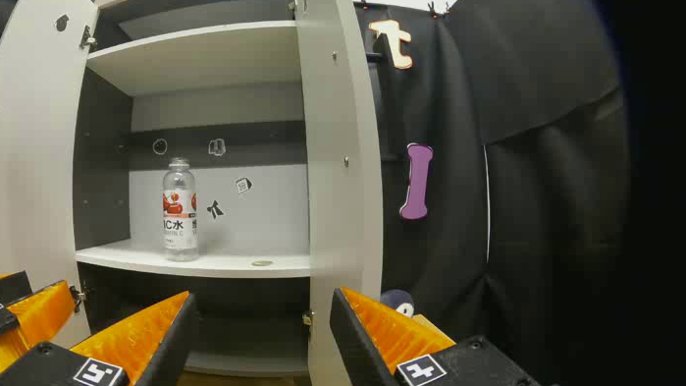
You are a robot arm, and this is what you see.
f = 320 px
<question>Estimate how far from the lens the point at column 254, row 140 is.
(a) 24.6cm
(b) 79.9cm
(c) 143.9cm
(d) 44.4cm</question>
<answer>(b) 79.9cm</answer>
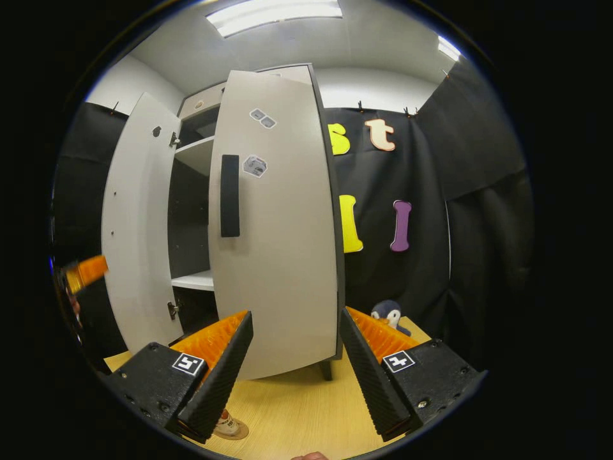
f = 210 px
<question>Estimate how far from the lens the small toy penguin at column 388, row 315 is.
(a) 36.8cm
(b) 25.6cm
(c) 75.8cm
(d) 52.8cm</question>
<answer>(d) 52.8cm</answer>
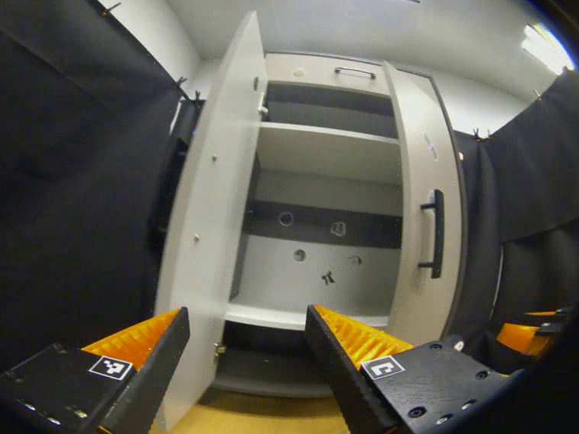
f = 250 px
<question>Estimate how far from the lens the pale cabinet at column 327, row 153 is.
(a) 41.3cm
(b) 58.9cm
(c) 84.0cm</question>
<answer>(b) 58.9cm</answer>
